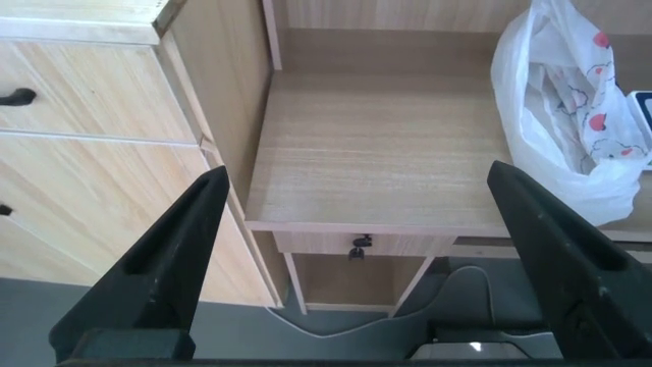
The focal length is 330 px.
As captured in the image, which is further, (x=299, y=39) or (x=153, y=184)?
(x=299, y=39)

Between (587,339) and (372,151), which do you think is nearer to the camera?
(587,339)

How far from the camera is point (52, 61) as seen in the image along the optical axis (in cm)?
31.5

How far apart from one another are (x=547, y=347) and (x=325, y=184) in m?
1.009

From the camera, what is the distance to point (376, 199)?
1.580 ft

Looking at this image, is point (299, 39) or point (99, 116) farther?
point (299, 39)

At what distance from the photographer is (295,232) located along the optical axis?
1.678 feet

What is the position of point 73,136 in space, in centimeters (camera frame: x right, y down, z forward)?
(-29.5, -6.8, 40.7)

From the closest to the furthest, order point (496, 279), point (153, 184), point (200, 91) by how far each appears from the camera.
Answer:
point (200, 91) < point (153, 184) < point (496, 279)

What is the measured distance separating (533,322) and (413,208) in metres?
0.865

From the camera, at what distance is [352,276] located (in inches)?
39.50

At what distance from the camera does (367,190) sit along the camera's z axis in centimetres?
48.9

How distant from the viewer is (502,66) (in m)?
0.513

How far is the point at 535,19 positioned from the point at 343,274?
751mm

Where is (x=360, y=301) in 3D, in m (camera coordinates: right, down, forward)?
(0.109, 0.309, 0.970)

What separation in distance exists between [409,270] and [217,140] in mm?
548

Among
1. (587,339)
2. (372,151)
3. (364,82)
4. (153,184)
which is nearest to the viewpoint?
(587,339)

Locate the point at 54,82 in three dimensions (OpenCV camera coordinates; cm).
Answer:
(-26.3, -11.0, 33.6)

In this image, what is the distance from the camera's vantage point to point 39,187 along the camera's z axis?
1.723 feet

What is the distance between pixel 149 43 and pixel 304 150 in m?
0.276

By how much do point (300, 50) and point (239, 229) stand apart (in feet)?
1.213

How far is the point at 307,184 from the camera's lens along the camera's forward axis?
496 millimetres

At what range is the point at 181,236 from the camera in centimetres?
9.1
